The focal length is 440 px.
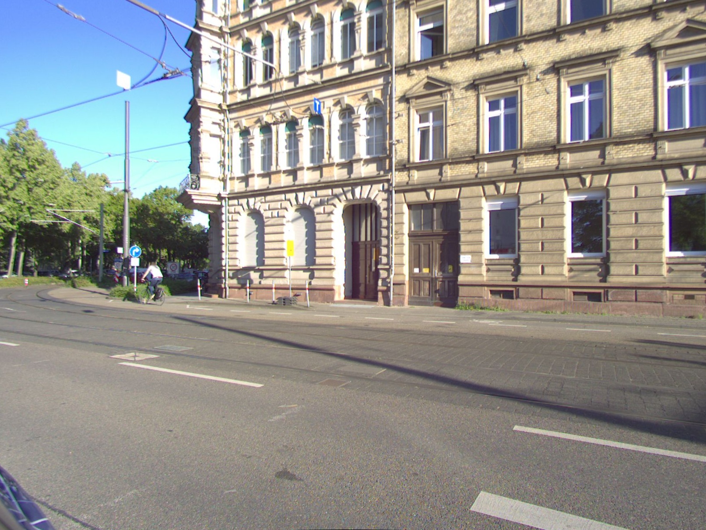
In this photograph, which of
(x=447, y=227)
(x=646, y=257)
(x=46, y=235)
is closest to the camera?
(x=646, y=257)

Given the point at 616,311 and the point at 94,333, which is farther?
the point at 616,311

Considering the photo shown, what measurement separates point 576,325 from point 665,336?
269cm

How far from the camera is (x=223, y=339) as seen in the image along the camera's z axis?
9.70 meters

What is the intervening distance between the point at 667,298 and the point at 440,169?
26.9ft

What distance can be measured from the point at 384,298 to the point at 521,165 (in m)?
6.78

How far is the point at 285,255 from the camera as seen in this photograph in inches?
779

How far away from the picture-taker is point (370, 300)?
18.4 meters

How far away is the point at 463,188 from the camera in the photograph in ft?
52.1

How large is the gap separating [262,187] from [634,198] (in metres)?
14.9

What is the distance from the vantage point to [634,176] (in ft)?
43.9

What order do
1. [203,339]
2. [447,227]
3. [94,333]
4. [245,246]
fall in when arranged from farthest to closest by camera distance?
[245,246]
[447,227]
[94,333]
[203,339]

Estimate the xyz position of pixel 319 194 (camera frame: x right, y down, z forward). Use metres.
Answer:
(-1.45, -2.95, 18.89)

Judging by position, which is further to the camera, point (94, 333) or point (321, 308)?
point (321, 308)

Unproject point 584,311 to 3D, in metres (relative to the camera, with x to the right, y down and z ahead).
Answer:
(7.29, 1.41, 13.88)

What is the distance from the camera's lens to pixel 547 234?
14.5m

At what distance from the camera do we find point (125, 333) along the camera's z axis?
10.9 m

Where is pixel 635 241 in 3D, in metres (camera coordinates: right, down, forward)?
(8.54, -0.70, 13.33)

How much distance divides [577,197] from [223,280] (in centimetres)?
1562

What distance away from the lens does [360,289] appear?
1933cm

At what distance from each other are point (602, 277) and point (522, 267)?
2.36 meters

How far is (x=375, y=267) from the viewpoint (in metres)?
18.8

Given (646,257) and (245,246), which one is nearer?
(646,257)
